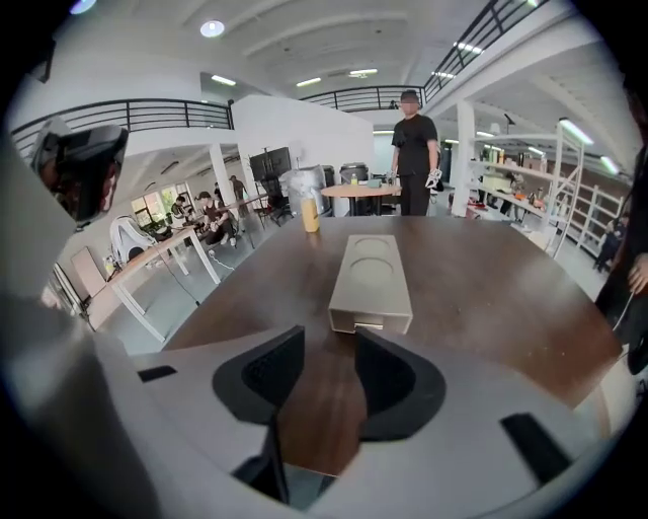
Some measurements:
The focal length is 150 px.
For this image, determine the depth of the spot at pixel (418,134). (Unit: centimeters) Around 110.7 cm
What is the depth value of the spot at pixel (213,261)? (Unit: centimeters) Around 219.1 cm
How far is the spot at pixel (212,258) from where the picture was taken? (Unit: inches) Around 88.6 in
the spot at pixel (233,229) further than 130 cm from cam Yes
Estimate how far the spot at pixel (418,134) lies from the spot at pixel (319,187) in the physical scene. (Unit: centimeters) Around 178.8 cm
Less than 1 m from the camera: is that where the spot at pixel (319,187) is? No
